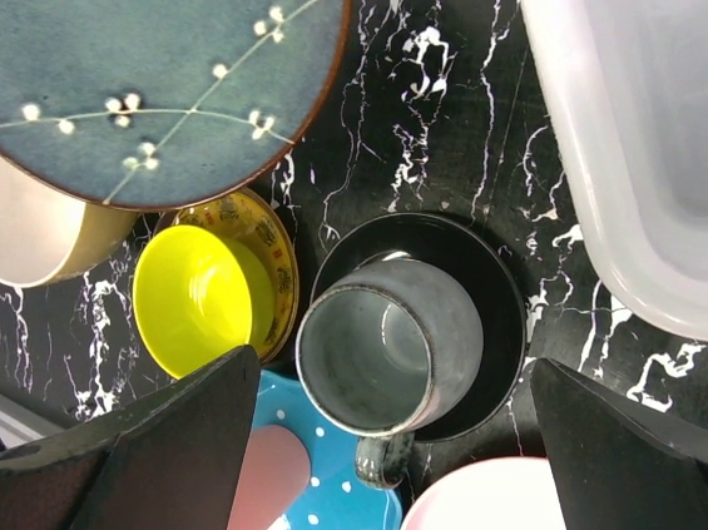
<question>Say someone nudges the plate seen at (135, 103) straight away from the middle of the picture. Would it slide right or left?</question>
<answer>Left.</answer>
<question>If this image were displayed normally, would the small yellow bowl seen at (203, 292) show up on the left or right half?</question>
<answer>Left.</answer>
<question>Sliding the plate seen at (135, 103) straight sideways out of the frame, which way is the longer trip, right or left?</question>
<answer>Right.</answer>
